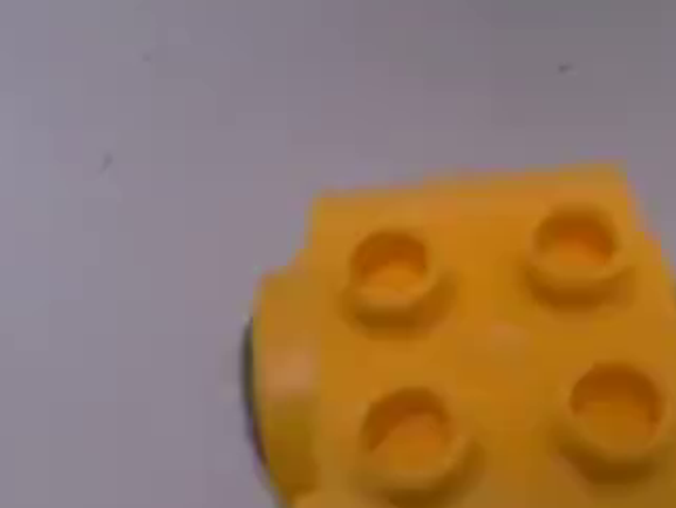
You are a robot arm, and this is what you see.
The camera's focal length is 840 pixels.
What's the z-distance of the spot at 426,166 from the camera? 6.6 inches.
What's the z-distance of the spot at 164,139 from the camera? 7.2 inches.
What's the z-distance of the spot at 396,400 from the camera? 3.4 inches.
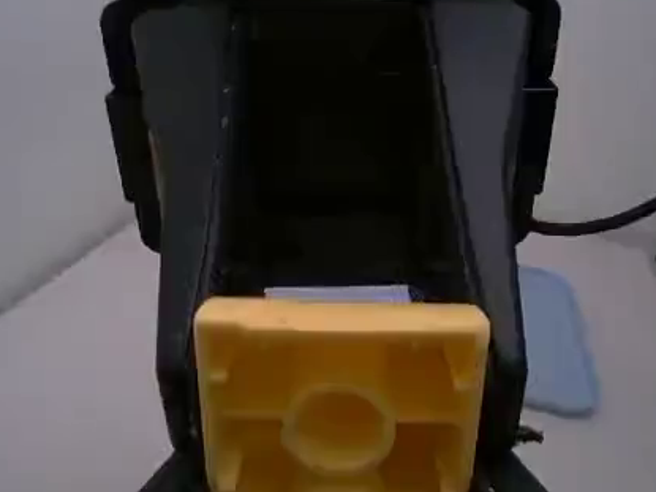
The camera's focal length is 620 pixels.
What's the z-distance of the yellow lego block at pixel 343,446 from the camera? 2.8 inches.
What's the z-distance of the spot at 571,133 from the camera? 33.8 inches.
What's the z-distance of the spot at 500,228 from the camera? 3.3 inches.
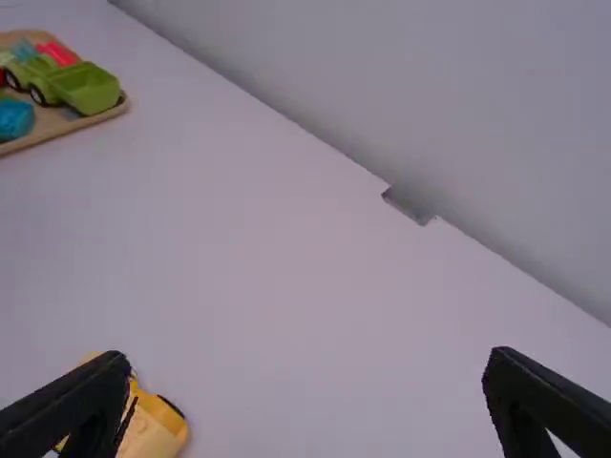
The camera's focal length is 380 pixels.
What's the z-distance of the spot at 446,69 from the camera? 15.4 inches.
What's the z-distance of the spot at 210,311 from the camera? 13.0 inches.
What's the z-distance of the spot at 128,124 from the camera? 19.0 inches.
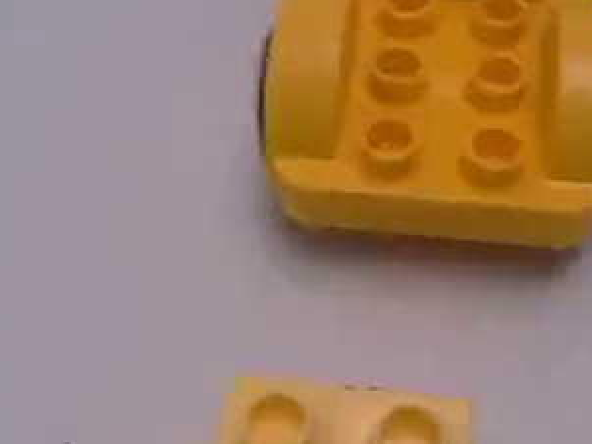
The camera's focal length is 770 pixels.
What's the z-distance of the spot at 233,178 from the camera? 5.8 inches.
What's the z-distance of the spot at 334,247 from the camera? 5.4 inches.
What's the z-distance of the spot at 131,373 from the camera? 4.9 inches.
